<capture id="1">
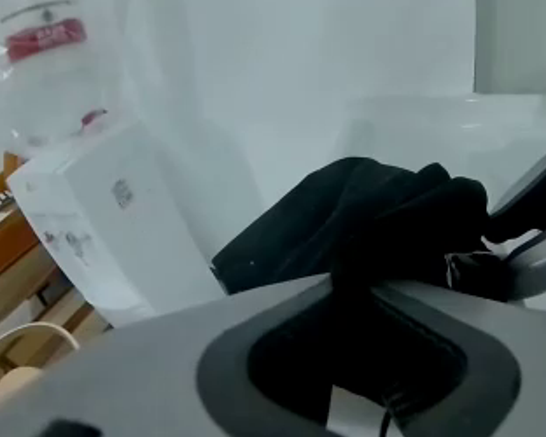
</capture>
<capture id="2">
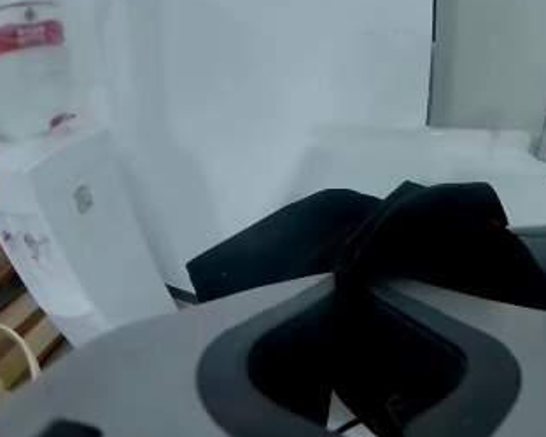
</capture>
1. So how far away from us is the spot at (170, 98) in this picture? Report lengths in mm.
666 millimetres.
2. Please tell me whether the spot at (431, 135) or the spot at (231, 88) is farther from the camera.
The spot at (231, 88).
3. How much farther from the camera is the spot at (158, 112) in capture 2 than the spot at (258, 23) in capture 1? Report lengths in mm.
244 millimetres.
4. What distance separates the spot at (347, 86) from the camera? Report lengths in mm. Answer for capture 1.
468 millimetres.
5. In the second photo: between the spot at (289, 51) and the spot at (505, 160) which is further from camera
The spot at (289, 51).
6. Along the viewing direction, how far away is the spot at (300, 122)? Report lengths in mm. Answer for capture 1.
577 millimetres.
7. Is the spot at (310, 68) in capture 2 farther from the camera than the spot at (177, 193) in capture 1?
No.
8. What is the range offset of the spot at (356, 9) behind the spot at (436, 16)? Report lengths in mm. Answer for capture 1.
60 millimetres.
